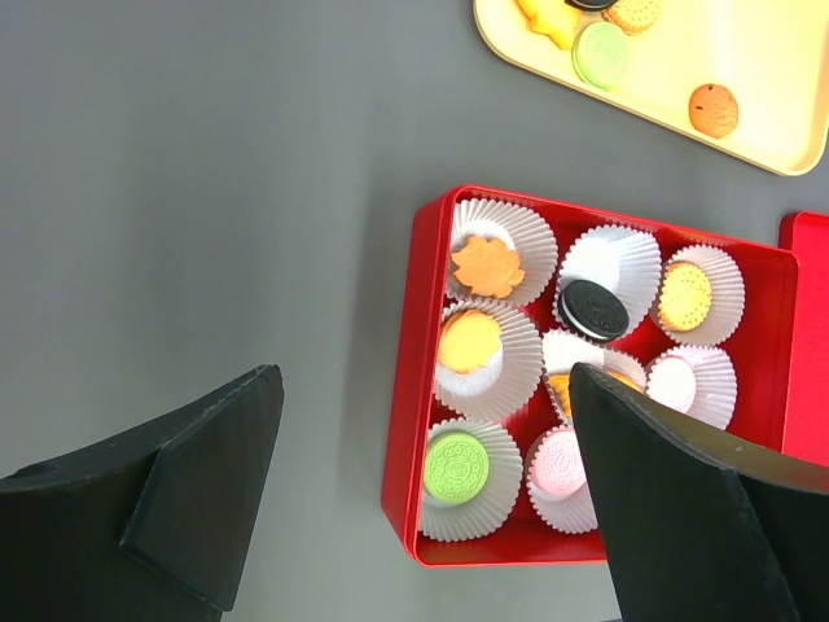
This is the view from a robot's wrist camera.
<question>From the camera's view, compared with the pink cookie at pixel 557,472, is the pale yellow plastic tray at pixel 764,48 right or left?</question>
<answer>Right</answer>
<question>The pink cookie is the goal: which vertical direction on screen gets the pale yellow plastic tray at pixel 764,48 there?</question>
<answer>Down</answer>
